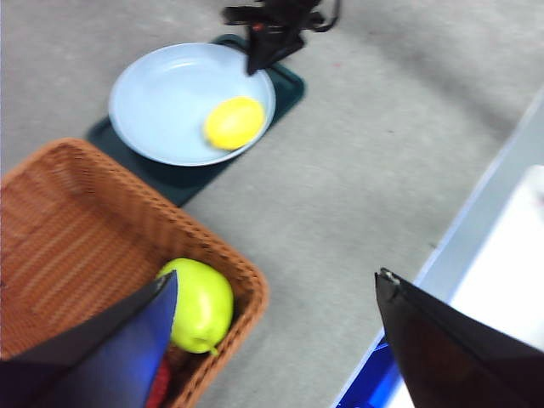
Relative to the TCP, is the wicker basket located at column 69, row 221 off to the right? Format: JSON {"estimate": false}
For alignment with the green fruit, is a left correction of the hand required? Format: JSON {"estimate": true}
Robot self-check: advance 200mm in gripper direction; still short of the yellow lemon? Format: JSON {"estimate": true}
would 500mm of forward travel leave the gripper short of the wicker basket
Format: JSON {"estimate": false}
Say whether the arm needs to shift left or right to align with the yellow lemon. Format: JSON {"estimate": "left"}
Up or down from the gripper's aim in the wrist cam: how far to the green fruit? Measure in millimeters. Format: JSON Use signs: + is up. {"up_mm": -121}
